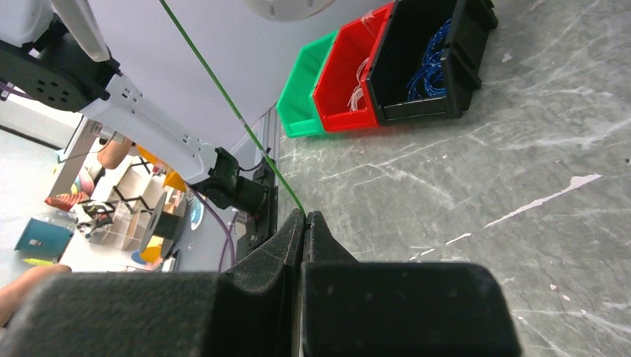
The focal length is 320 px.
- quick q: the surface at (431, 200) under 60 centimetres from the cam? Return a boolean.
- true
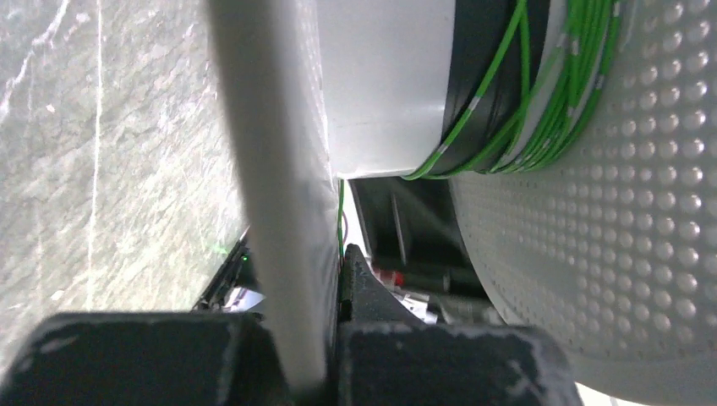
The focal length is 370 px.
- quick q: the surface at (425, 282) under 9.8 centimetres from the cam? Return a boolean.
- false
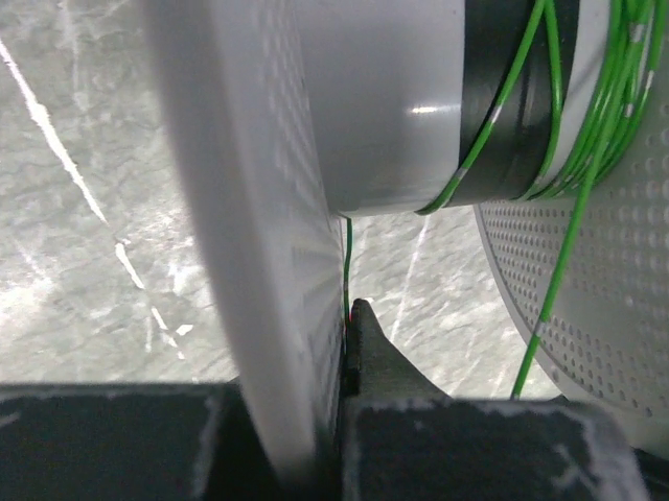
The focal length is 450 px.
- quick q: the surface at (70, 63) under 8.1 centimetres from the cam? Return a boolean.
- false
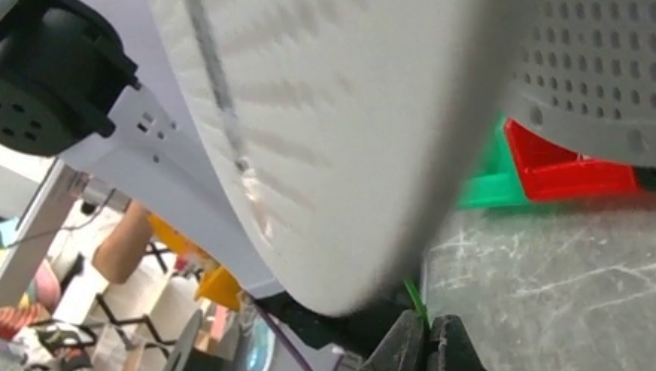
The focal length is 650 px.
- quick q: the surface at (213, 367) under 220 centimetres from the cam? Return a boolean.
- true
